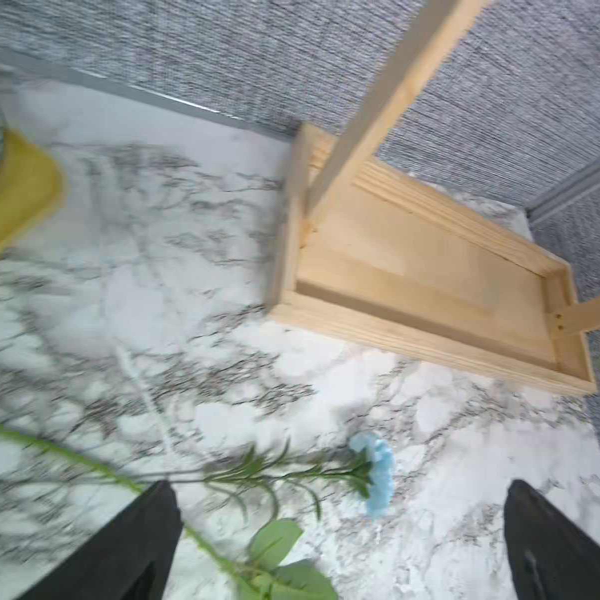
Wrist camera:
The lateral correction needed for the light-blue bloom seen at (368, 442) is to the right.
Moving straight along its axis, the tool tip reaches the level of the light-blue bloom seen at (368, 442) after 178 mm.
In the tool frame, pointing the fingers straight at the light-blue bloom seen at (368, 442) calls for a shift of 35 mm to the right and 176 mm down.
